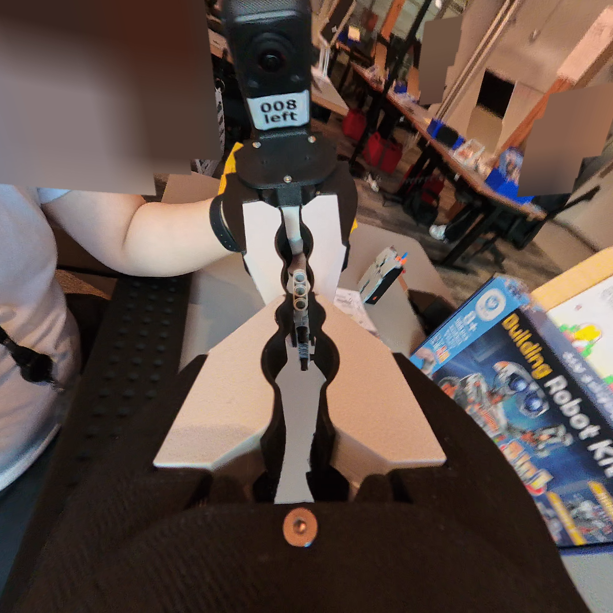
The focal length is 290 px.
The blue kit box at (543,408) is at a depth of 1.1 ft.
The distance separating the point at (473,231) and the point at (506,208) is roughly 0.9 ft.
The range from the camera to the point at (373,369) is 0.3 ft.
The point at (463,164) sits 7.8 ft from the camera.
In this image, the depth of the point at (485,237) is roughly 11.4 ft.
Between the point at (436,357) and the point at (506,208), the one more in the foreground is the point at (436,357).
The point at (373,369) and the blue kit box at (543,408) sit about 1.3 ft from each other.
